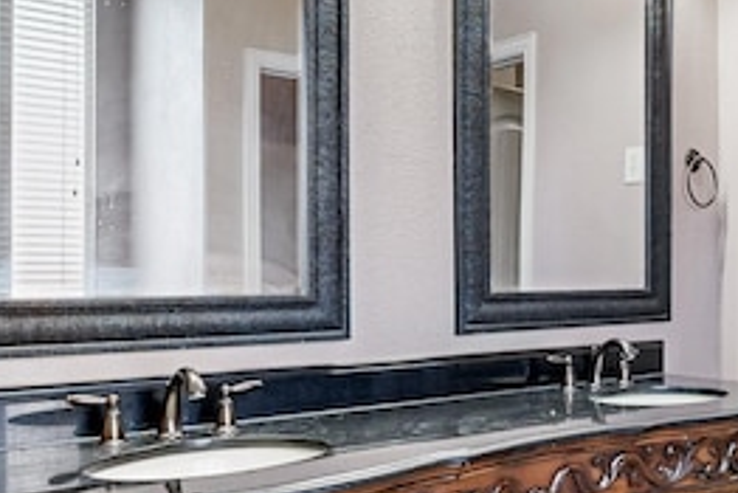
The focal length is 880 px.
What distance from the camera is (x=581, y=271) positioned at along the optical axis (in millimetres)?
2309

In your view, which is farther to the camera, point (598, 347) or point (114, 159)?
point (598, 347)

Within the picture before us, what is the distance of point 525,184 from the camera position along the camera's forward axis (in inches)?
86.5

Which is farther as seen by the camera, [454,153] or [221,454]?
[454,153]

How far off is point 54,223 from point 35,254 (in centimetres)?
6

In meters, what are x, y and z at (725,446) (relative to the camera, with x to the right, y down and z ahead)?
(0.74, 0.41, 1.78)

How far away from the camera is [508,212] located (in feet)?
7.07

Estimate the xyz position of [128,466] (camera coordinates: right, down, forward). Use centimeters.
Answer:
(-39, 36, 143)

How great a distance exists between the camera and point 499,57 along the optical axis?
2.15 meters

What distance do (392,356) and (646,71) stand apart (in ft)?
3.85

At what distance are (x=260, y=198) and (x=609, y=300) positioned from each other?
42.3 inches

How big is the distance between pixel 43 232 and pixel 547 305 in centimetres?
124

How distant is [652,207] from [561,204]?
0.35 m

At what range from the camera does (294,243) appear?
5.92ft

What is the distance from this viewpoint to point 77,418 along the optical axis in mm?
1508

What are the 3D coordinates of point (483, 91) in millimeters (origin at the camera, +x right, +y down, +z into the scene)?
(274, -366, 2098)

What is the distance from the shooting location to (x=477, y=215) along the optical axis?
208 centimetres

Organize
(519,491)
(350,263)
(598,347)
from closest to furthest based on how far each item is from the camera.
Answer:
(519,491), (350,263), (598,347)

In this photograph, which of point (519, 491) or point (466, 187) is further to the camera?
point (466, 187)

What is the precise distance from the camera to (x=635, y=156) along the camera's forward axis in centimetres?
246

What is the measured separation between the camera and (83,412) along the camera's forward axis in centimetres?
152

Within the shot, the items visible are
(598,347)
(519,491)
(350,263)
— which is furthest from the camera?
(598,347)

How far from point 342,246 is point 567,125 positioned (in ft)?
2.61
